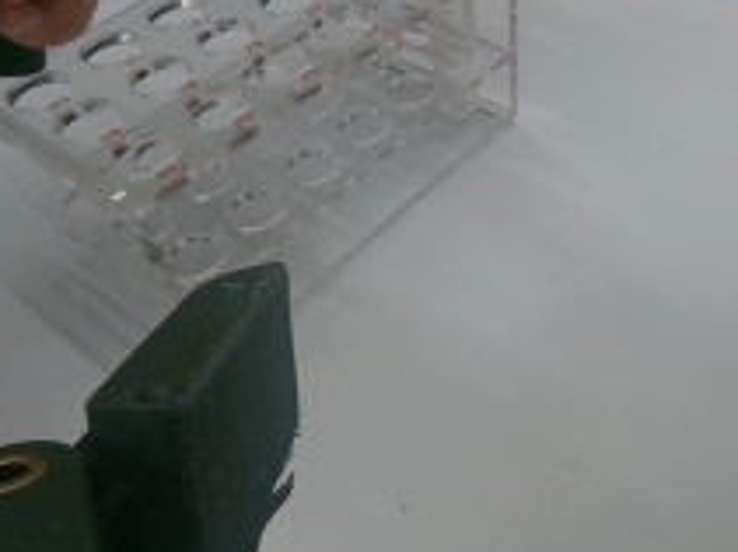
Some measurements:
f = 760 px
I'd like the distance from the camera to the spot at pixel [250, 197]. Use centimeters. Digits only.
22.3

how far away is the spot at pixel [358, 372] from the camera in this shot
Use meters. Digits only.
0.230

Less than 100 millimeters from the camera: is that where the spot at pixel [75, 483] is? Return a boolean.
True

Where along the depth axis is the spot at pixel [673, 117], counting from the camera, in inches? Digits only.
11.2

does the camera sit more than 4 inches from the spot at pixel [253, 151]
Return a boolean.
True

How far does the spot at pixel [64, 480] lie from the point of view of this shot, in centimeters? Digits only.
7.0

